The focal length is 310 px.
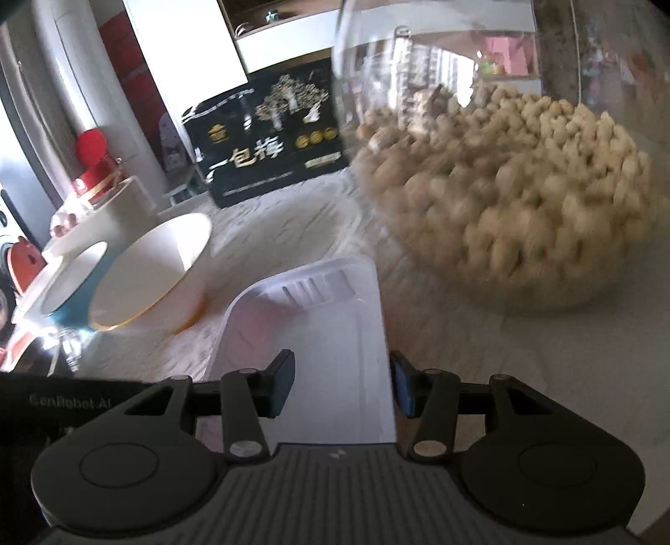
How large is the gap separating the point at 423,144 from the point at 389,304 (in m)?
0.12

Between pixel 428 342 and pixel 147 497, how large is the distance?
7.26 inches

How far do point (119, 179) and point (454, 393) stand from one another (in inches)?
62.12

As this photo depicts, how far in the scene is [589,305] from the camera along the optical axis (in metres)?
0.17

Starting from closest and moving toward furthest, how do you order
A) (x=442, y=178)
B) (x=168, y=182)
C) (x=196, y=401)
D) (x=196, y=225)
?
(x=196, y=401)
(x=442, y=178)
(x=196, y=225)
(x=168, y=182)

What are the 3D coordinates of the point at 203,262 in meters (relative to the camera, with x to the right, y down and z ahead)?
(-0.110, -0.016, 0.238)

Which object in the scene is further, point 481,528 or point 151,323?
point 151,323

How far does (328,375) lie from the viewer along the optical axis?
0.569 ft

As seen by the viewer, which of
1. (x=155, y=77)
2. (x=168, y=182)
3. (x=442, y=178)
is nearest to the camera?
(x=442, y=178)

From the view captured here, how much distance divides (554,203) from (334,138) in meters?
0.33

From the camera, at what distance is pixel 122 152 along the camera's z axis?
1202 mm

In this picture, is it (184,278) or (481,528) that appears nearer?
(481,528)

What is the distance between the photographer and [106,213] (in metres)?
0.38

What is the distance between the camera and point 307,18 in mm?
1089

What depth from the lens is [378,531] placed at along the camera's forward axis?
35mm

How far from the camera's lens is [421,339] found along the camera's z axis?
0.20m

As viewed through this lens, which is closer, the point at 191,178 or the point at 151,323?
the point at 151,323

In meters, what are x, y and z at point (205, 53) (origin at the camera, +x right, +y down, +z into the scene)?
(-0.634, -1.092, 1.097)

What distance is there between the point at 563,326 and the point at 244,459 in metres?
0.21

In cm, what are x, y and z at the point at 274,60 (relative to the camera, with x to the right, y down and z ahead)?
(-30.9, -106.6, 120.8)

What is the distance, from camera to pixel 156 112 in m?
1.38

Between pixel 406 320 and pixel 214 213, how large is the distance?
0.35 m

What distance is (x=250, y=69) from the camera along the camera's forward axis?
3.988 ft
